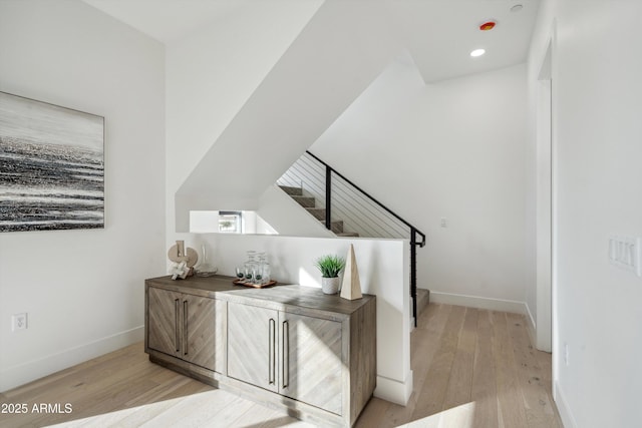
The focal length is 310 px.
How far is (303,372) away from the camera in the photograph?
1858mm

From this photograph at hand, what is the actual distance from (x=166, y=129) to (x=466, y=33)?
313 cm

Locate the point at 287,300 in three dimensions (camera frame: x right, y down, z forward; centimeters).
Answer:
(-21, 55, 198)

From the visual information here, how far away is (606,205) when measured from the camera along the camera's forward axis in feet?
4.05

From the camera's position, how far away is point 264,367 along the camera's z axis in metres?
1.99

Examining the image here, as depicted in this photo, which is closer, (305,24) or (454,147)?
(305,24)

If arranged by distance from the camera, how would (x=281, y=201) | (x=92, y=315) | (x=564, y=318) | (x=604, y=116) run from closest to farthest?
(x=604, y=116) < (x=564, y=318) < (x=92, y=315) < (x=281, y=201)

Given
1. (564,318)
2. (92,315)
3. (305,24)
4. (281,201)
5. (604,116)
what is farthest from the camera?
(281,201)

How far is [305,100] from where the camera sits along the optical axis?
276cm

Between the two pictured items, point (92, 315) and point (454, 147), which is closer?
point (92, 315)

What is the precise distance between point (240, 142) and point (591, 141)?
2.42 m

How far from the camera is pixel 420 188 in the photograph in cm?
423

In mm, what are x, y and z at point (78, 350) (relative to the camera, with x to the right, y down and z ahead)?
(-1996, 1124, 2584)

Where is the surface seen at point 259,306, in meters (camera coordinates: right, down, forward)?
(-0.40, 0.59, 2.01)

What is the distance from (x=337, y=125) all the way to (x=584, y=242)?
3.75 metres

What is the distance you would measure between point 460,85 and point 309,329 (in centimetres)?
364

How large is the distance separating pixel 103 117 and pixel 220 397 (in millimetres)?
2479

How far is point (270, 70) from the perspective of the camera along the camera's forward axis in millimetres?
2348

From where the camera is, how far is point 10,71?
2.20 m

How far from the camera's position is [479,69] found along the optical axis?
380 centimetres

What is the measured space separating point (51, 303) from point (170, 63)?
2389 millimetres

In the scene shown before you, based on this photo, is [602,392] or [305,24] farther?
[305,24]

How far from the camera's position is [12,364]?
2.23 metres
